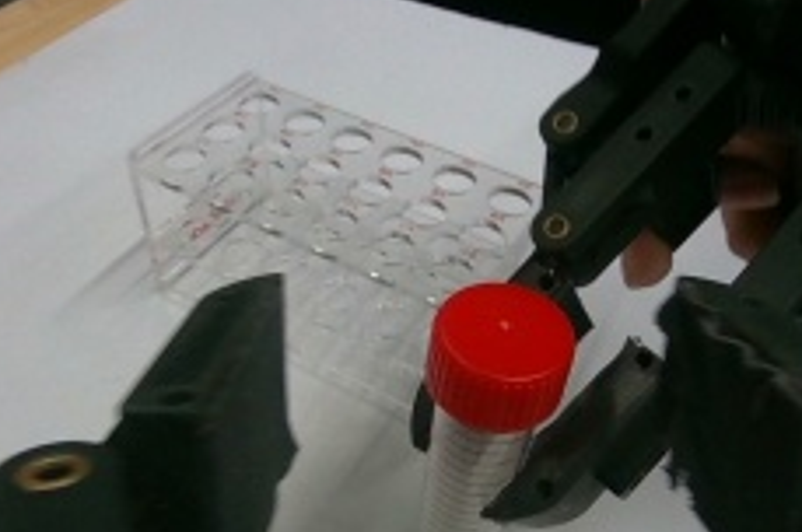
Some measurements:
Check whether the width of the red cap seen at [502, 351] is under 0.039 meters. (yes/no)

yes

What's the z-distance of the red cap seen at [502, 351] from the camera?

10.6 centimeters

